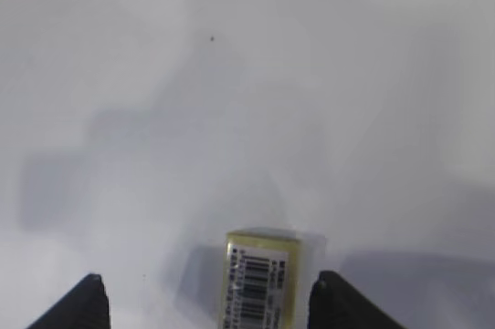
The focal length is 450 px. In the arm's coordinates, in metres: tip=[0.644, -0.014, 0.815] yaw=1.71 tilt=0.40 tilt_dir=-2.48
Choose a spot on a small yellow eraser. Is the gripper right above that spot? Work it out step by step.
Small yellow eraser: pixel (258, 285)
Spot straight below the gripper: (217, 266)
Error right in the picture ≈ 0.014 m
Error up in the picture ≈ -0.001 m
Picture right, in the arm's axes = (cos(yaw), sin(yaw)) = (cos(1.71), sin(1.71)) = (-0.139, 0.990)
Picture up, in the arm's axes = (-sin(yaw), cos(yaw)) = (-0.990, -0.139)
Move = error right × picture right + error up × picture up = 0.014 × (-0.139, 0.990) + (-0.001) × (-0.990, -0.139) = (-0.001, 0.014) m
Goal = tip + move = (0.644, -0.014) + (-0.001, 0.014) = (0.643, 0.000) m
Distance to move = √((-0.001)² + 0.014²) = 0.014 m
Lined up (within 0.02 m)? 0.014 < 0.02, so yes
